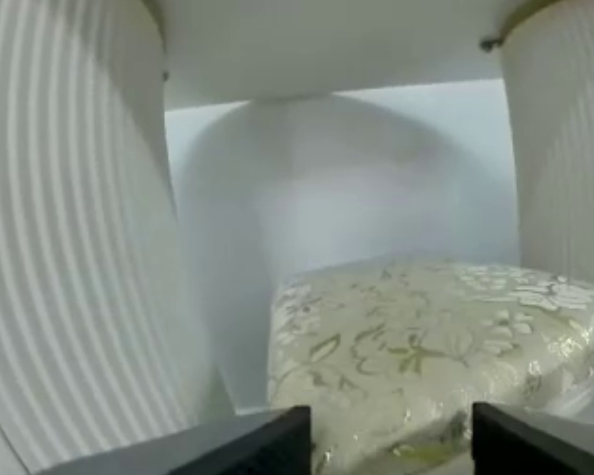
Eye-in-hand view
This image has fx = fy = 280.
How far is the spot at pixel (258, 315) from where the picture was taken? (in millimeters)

581 mm

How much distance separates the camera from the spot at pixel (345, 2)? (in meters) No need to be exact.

0.27 m

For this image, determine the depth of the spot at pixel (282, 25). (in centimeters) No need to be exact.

31 cm

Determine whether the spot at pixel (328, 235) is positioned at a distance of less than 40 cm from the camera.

no

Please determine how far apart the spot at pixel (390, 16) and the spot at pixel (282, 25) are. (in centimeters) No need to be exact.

13 cm

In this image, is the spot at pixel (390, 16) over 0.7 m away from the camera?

no

